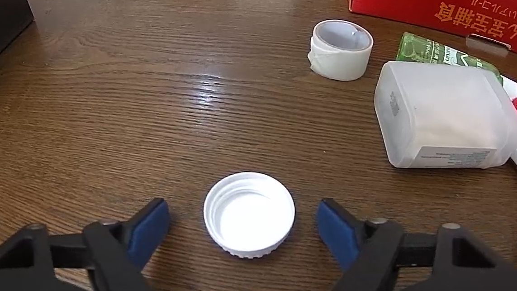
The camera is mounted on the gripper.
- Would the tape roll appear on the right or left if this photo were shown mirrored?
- left
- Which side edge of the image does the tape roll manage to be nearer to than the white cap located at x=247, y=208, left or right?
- right
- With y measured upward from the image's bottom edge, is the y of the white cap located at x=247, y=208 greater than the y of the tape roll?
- no
